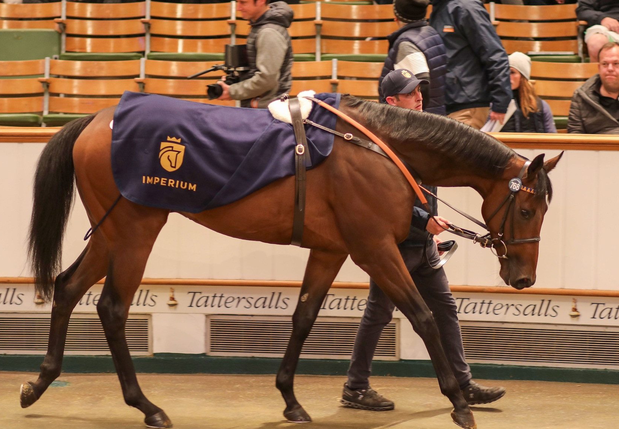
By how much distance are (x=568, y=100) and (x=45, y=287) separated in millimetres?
7124

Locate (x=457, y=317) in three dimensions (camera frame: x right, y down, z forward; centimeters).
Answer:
(80, 56, 854)

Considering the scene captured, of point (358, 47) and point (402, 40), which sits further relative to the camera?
point (358, 47)

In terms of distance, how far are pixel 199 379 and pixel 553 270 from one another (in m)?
2.21

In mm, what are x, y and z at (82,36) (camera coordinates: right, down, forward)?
(-2444, -1912, 16921)

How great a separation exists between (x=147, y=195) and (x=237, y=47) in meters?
2.21

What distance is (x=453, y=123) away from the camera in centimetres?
759

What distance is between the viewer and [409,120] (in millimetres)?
7647

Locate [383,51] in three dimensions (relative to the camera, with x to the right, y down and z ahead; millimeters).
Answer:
(755, -1660, 16031)

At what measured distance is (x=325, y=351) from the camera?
9.70 meters

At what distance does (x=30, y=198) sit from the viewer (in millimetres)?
9422

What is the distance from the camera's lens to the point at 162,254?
957 cm

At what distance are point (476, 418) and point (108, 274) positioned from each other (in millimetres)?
1995

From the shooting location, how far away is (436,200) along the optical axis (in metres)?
8.34

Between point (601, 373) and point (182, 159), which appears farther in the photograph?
point (601, 373)

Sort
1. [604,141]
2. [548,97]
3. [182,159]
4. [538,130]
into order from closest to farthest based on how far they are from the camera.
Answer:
[182,159] → [604,141] → [538,130] → [548,97]

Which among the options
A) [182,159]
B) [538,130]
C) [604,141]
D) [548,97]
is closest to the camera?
[182,159]

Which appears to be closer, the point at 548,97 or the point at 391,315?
the point at 391,315

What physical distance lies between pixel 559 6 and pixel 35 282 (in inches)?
364

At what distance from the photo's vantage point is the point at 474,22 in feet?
31.3

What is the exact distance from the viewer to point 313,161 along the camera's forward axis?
7.47 meters

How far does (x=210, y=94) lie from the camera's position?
851 centimetres

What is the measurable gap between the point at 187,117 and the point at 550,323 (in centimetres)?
293
